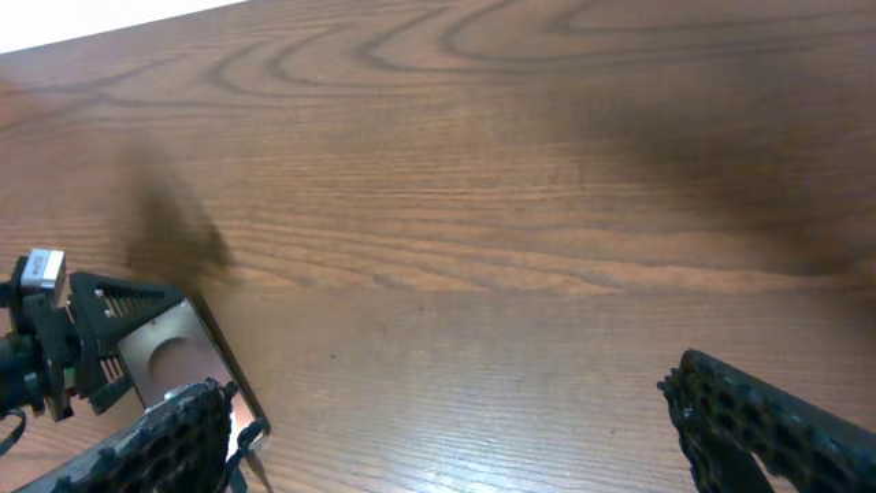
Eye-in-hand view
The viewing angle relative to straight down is 21°.
